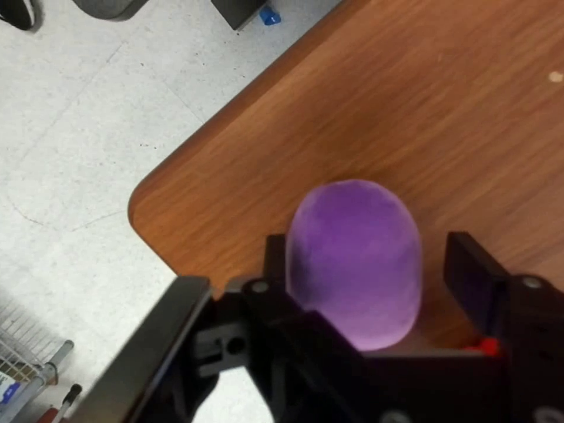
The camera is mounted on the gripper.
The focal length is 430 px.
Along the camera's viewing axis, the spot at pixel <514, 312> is 10.4 cm out.
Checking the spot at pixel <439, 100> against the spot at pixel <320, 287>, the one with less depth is the spot at pixel <320, 287>.
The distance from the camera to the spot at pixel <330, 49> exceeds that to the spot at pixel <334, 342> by 8.1 cm.
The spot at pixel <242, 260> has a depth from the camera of 20.5 cm.
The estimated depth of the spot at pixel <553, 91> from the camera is 17.3 cm.
